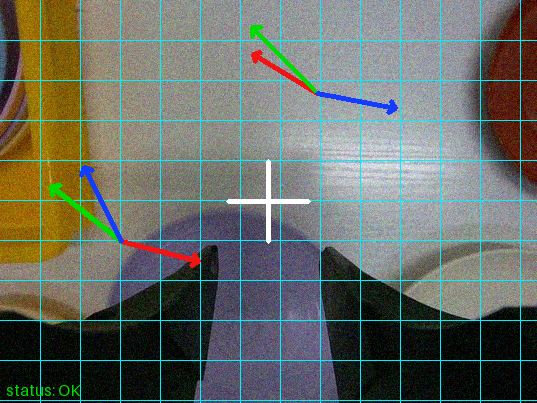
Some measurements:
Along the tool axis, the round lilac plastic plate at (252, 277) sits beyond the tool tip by 47 millimetres.
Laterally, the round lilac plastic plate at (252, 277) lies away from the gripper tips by 15 millimetres left.
